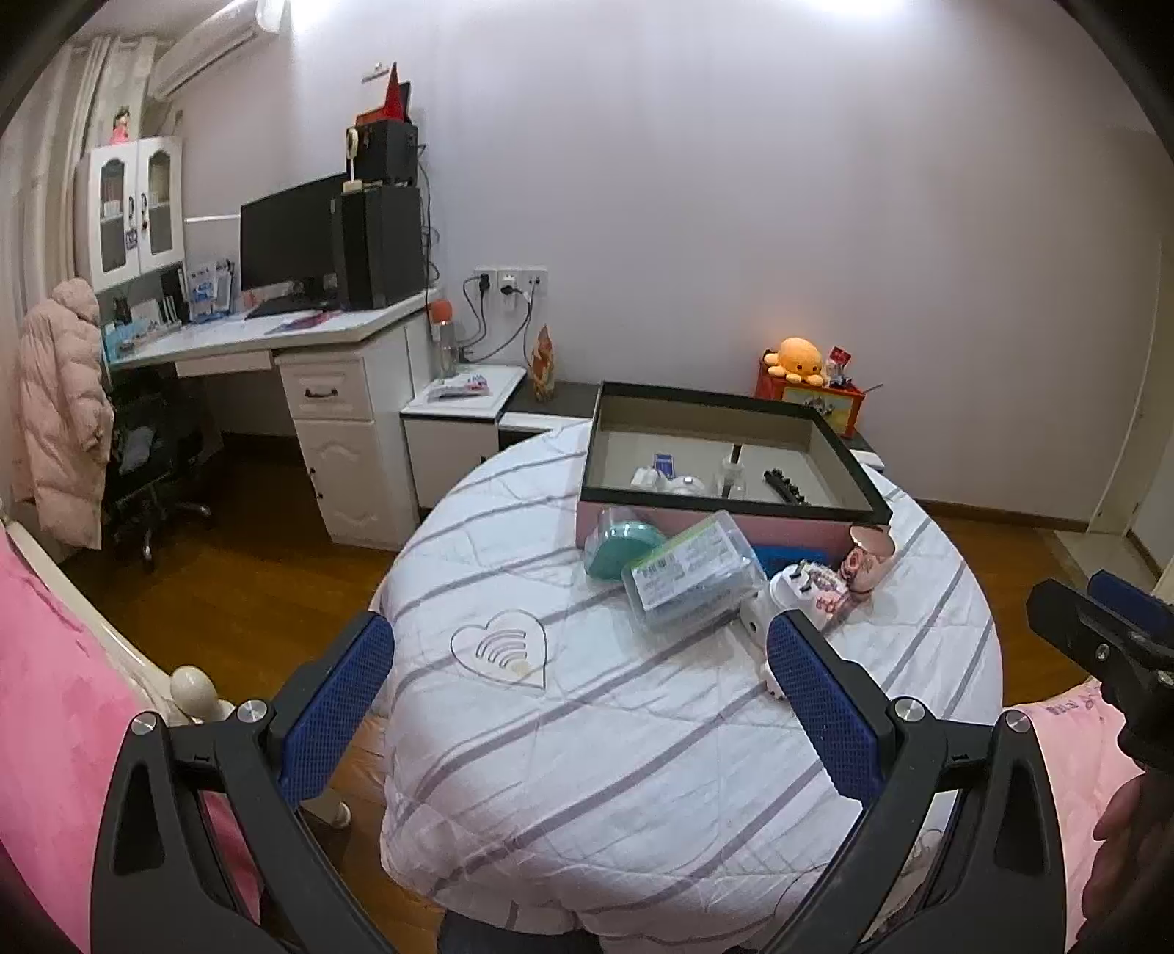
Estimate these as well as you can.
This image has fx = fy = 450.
- To set a sponge in the same half of the image as the monitor, should the robot put it in the right or left half?
Options: right | left
- left
- If the camera were level and pointing due south, would the monitor be toward the west or east?
Options: east | west
- east
